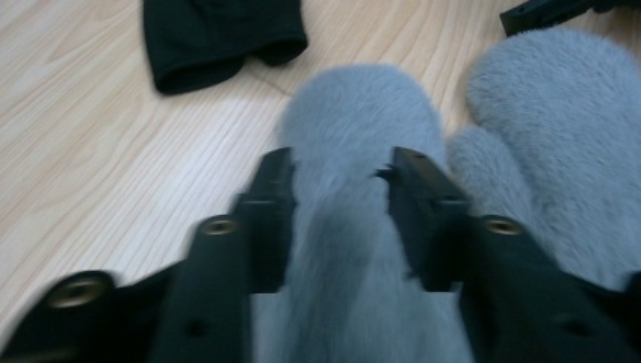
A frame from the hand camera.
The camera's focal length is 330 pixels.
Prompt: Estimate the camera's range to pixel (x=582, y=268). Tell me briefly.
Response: About 126 millimeters.

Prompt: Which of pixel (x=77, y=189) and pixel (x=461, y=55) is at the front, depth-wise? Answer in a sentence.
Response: Pixel (x=77, y=189) is closer.

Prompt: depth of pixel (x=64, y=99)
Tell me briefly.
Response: 181 millimeters or so.

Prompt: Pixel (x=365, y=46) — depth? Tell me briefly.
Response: Approximately 205 millimeters.

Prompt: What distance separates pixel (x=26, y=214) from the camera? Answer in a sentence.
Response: It's 156 millimeters away.

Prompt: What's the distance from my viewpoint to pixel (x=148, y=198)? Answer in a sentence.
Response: It's about 161 millimeters away.

